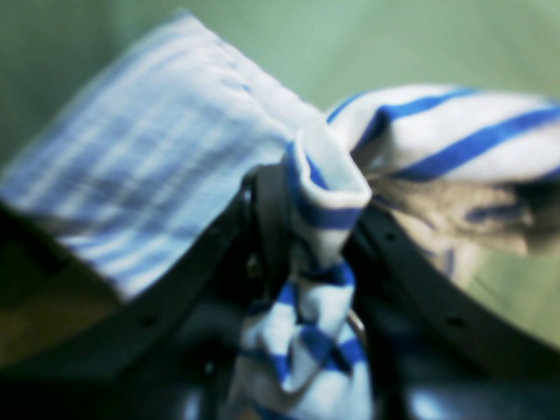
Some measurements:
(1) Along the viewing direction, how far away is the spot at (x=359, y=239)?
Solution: 8.4cm
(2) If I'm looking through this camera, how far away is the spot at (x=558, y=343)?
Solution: 23.2cm
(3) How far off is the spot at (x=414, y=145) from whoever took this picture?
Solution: 10.0cm
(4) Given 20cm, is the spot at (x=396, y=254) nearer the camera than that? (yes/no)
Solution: yes
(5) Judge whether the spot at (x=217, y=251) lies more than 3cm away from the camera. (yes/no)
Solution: yes
